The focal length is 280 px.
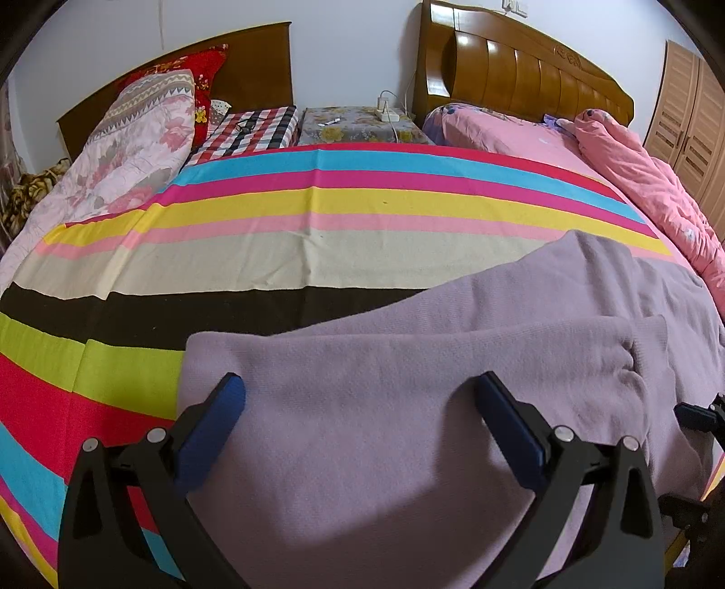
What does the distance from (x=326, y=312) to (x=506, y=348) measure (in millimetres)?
94

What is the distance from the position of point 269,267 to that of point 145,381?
0.109 meters

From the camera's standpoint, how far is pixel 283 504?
0.080 meters

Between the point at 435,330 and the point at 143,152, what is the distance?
93.8 cm

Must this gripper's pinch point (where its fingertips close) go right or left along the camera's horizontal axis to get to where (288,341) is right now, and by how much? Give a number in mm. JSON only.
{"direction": "left", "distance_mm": 31}

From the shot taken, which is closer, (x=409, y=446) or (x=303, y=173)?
(x=409, y=446)

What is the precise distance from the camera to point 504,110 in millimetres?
1044

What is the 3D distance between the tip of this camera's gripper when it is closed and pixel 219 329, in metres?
0.081

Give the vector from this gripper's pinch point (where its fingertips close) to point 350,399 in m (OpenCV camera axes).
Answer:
(-0.004, 0.004, -0.027)

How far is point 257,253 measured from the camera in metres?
0.184

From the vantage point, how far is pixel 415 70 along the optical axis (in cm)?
101.7

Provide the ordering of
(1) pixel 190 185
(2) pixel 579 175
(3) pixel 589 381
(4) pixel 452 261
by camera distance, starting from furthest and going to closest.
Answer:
1. (2) pixel 579 175
2. (1) pixel 190 185
3. (4) pixel 452 261
4. (3) pixel 589 381

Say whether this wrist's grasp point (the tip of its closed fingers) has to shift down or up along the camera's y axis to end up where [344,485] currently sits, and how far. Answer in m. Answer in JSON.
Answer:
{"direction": "down", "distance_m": 0.034}

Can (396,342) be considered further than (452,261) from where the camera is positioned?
No

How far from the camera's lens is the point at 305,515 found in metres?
0.079

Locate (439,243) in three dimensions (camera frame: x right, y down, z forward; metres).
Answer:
(0.058, -0.041, 0.198)

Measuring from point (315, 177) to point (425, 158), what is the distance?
142mm

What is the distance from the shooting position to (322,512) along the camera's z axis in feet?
0.262

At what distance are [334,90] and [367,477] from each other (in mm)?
1457

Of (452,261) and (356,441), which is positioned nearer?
(356,441)

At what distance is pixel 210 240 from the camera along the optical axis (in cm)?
19.3

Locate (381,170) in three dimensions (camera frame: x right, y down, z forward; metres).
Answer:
(0.022, -0.136, 0.277)

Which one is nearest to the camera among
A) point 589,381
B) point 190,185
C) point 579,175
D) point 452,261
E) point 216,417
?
point 216,417

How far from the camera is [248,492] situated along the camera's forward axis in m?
0.082

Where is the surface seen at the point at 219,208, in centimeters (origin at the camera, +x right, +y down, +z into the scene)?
(-12.9, -8.3, 22.5)

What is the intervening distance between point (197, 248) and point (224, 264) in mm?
36

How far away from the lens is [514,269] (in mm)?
163
